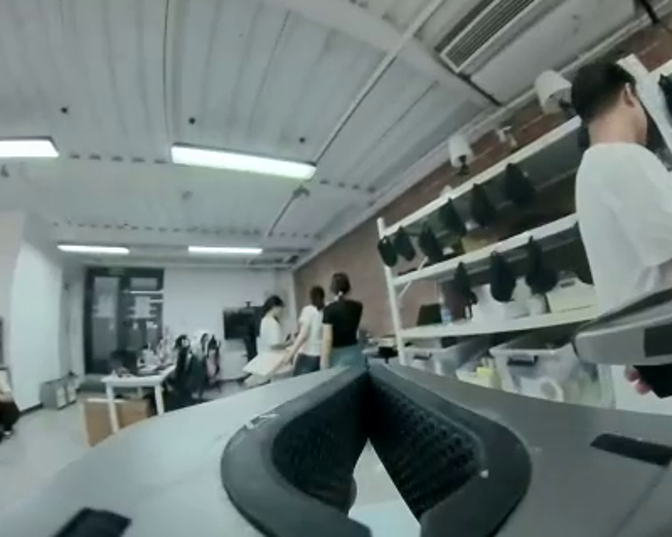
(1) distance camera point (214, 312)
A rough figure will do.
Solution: 4.77 m
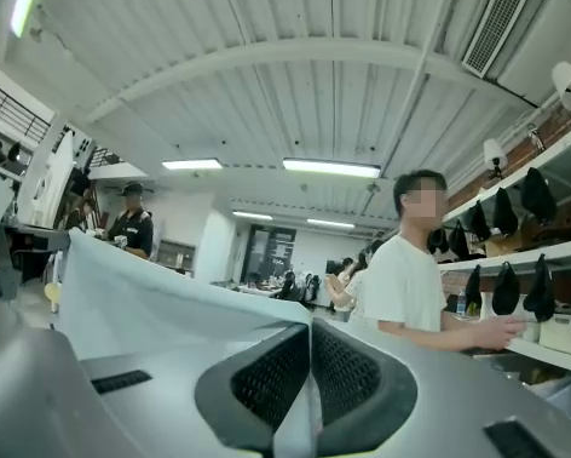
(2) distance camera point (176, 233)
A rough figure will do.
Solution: 4.70 m
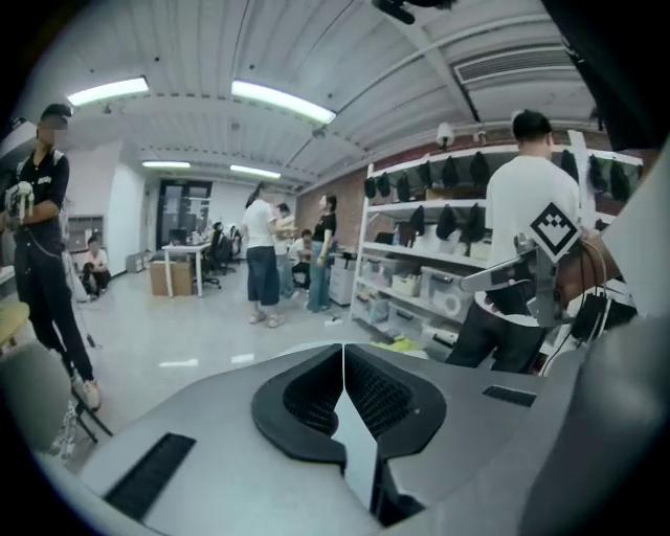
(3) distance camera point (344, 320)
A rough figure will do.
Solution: 2.00 m
